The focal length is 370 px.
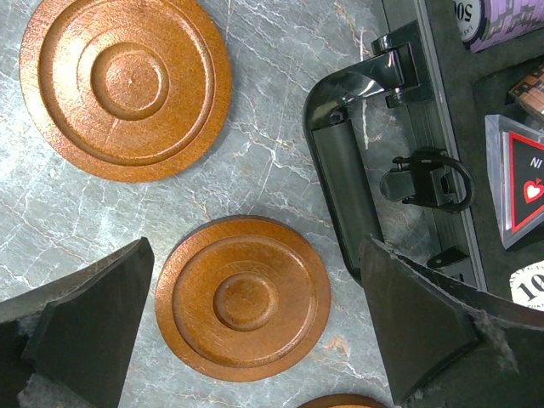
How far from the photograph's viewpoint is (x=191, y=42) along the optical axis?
19.4cm

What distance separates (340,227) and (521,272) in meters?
0.104

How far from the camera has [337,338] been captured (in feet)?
0.829

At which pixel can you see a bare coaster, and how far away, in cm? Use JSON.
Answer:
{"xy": [243, 297], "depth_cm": 23.1}

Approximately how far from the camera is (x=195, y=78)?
0.199 m

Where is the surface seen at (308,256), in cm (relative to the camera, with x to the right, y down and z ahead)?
(2.2, 3.2, 22.7)

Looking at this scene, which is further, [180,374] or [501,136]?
[180,374]

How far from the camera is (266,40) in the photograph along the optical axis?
208 millimetres

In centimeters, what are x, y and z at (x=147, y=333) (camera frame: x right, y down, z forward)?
(-8.1, 8.4, 23.4)

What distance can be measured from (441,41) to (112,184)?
0.188 meters

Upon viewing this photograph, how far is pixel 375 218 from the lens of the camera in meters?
0.216

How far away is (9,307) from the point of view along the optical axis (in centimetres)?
7.7

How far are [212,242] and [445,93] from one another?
0.474ft

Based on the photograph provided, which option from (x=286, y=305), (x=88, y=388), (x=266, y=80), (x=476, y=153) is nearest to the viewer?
(x=88, y=388)

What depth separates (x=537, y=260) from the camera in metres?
0.199

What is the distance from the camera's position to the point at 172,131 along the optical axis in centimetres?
20.3

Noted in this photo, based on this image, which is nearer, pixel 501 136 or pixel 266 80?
pixel 501 136

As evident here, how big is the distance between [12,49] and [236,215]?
15.3 cm
